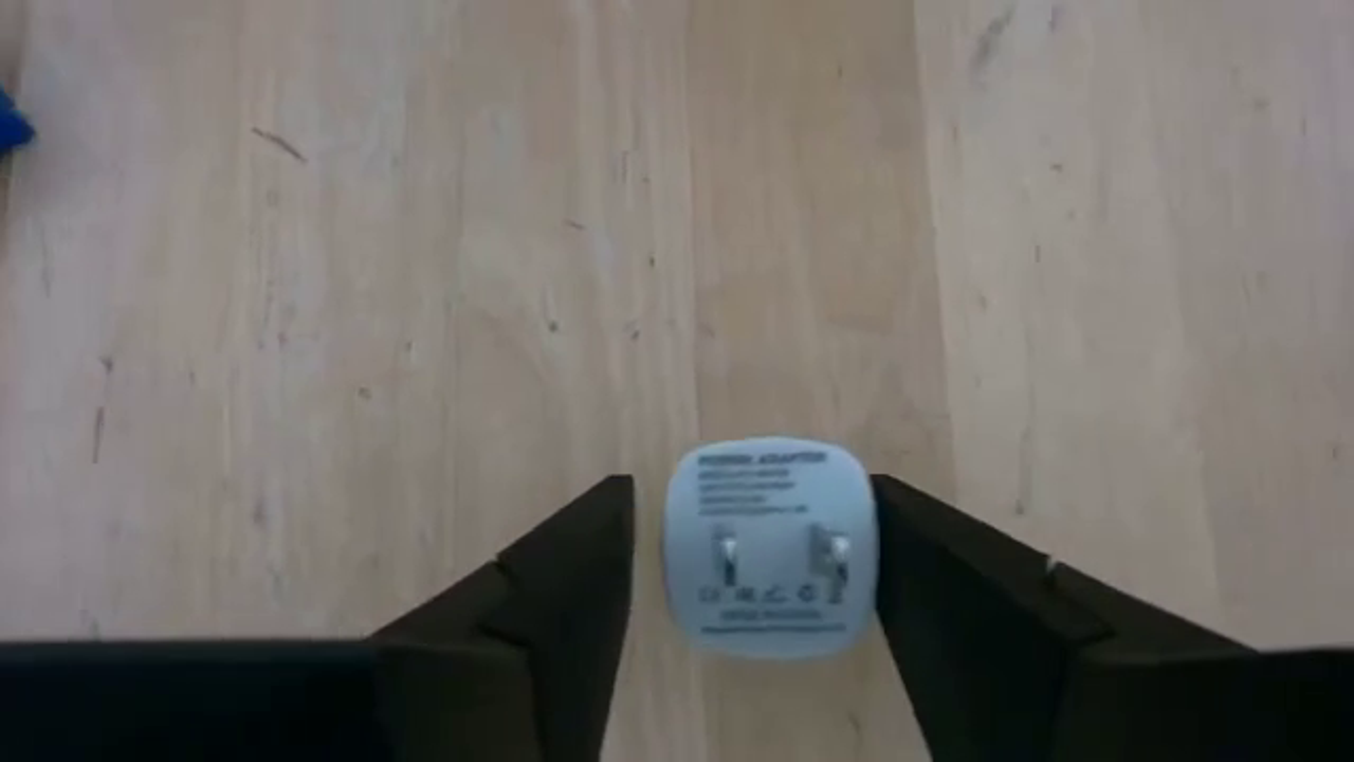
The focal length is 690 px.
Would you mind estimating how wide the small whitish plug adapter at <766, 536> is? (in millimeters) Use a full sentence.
In reality, the small whitish plug adapter at <766, 536> is 30 millimeters wide.
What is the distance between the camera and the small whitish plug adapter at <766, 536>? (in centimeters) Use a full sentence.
Along the camera's viewing axis, the small whitish plug adapter at <766, 536> is 9.9 centimeters out.
